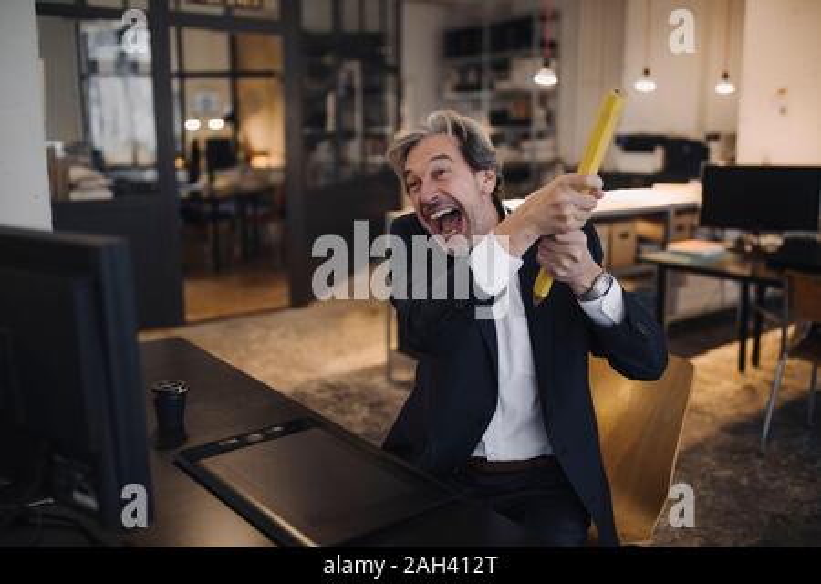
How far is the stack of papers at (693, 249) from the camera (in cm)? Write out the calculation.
Edges: (668, 243), (726, 251)
Physical span: about 35.3 cm
Span in the image = sqrt((726 - 668)^2 + (251 - 243)^2) = 59 px
Focal length: about 780 px
Distance = focal length * physical span / span in the image = 780 * 35.3 / 59 = 466.7 cm
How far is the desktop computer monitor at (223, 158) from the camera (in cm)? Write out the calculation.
Edges: (210, 137), (210, 175)
Physical span: about 35.0 cm
Span in the image = 175 - 137 = 38 px
Distance = focal length * physical span / span in the image = 780 * 35.0 / 38 = 718.4 cm
